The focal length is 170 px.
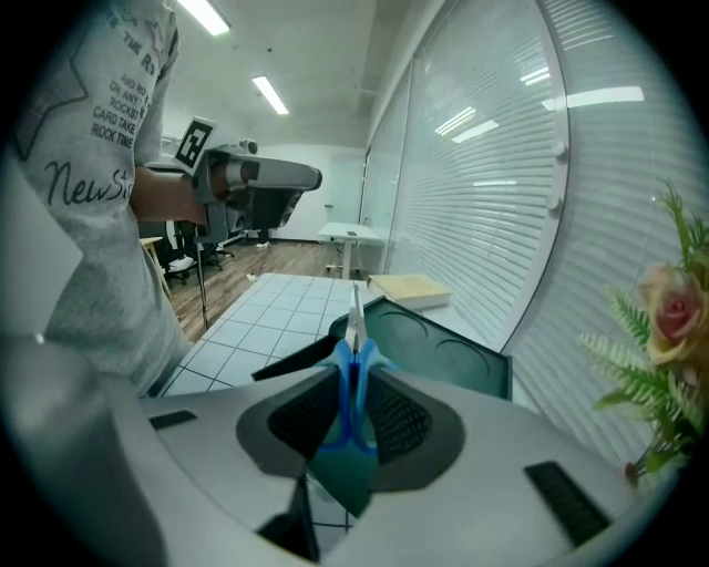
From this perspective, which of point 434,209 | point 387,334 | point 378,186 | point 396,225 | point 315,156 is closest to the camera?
point 387,334

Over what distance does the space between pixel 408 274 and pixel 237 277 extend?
2.307m

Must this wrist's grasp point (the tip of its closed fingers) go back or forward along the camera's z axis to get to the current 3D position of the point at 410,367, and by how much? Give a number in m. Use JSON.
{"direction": "forward", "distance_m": 0.073}

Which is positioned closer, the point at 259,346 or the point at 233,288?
the point at 259,346

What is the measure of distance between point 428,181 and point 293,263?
256.6cm

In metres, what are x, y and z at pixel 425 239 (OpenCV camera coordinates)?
(0.334, -0.206, 0.743)

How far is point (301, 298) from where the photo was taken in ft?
1.360

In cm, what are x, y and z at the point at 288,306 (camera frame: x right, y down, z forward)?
(-15.8, 5.5, 37.8)

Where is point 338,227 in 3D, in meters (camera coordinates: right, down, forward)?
(-0.201, -0.660, 1.916)

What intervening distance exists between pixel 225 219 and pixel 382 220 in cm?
152.7

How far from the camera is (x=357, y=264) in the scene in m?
3.084

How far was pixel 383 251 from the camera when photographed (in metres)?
1.477

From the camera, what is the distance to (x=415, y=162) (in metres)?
0.826

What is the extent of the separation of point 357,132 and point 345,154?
0.661 meters

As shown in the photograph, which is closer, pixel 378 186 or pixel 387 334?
pixel 387 334

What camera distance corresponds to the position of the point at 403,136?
98.3cm

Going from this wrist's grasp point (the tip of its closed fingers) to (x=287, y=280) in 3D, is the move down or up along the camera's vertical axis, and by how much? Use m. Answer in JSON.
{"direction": "up", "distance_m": 0.061}

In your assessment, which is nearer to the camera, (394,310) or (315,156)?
(394,310)

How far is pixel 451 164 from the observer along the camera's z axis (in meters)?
0.514

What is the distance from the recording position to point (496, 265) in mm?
351

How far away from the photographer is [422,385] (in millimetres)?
71

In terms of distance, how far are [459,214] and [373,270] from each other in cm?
134.3

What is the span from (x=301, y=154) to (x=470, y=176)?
14.681 feet

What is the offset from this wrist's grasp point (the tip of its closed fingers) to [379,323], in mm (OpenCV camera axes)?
(43, 9, 141)

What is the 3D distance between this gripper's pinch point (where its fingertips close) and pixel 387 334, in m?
0.132

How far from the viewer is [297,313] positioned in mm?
356

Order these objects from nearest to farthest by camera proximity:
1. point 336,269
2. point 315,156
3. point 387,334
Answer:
1. point 387,334
2. point 336,269
3. point 315,156
